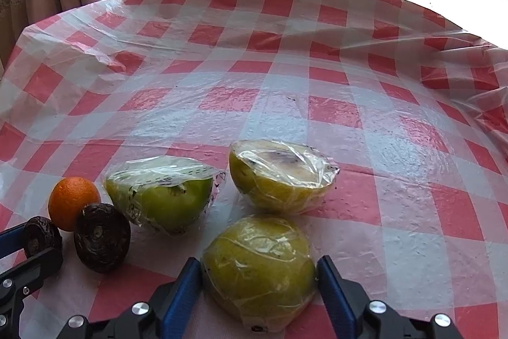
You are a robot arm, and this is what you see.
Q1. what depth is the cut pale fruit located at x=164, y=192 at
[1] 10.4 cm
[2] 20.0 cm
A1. [1]

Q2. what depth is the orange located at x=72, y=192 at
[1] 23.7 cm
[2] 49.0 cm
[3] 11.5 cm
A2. [3]

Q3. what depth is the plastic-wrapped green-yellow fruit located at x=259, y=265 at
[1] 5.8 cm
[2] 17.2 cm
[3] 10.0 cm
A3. [3]

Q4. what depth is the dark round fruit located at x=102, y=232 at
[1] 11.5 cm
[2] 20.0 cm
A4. [1]

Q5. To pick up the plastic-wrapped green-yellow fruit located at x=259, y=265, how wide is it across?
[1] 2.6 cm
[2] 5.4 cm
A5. [2]

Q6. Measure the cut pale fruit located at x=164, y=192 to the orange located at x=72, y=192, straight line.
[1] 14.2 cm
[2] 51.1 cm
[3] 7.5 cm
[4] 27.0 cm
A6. [3]

